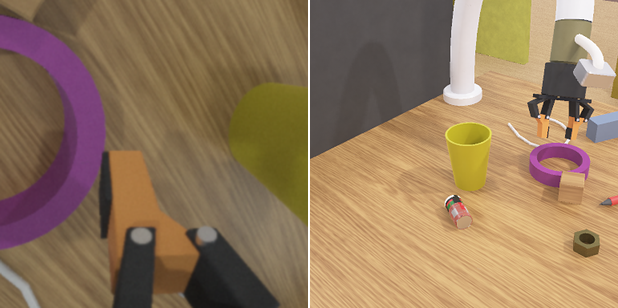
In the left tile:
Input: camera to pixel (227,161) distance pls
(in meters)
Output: 0.238
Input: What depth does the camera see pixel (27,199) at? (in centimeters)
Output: 18.6
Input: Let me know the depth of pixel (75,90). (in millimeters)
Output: 163
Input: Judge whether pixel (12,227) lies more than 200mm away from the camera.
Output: no
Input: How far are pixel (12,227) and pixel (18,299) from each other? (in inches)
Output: 2.6
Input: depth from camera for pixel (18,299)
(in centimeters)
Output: 21.5
